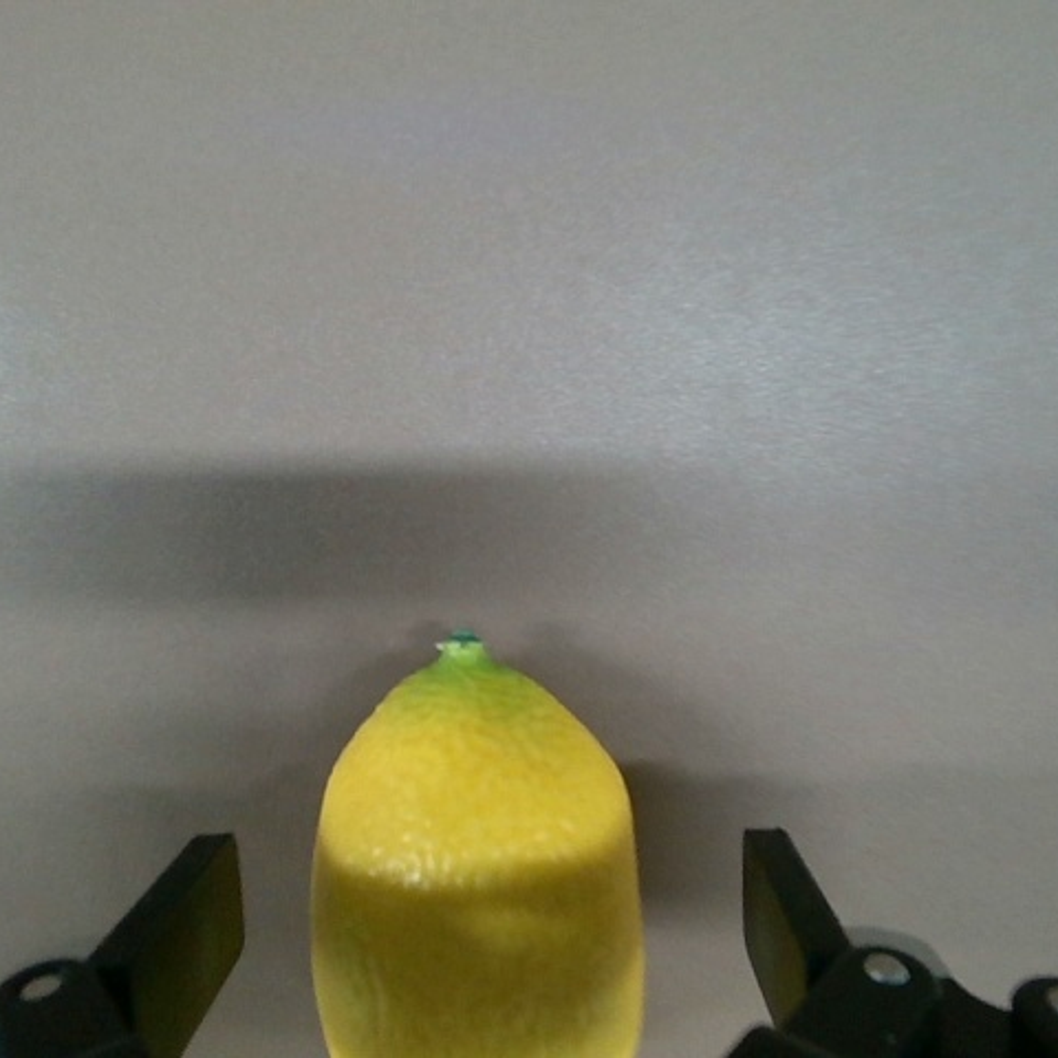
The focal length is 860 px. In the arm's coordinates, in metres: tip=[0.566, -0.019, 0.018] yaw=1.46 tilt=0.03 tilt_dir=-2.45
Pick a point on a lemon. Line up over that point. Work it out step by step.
Lemon: pixel (472, 887)
Going straight down, the gripper lands at: (493, 843)
Offset right in the picture ≈ 0.000 m
Offset up in the picture ≈ 0.010 m (as if seen from straight overhead; perspective puts the point's pixel below the landing spot)
Picture right, in the arm's axes = (cos(yaw), sin(yaw)) = (cos(1.46), sin(1.46)) = (0.111, 0.994)
Picture up, in the arm's axes = (-sin(yaw), cos(yaw)) = (-0.994, 0.111)
Move = offset right × picture right + offset up × picture up = 0.000 × (0.111, 0.994) + 0.010 × (-0.994, 0.111) = (-0.010, 0.001) m
Goal = tip + move = (0.566, -0.019) + (-0.010, 0.001) = (0.556, -0.018) m
Length of the move = √((-0.010)² + 0.001²) = 0.010 m
Lined up to begin with (within 0.02 m)? 0.010 < 0.02, so yes
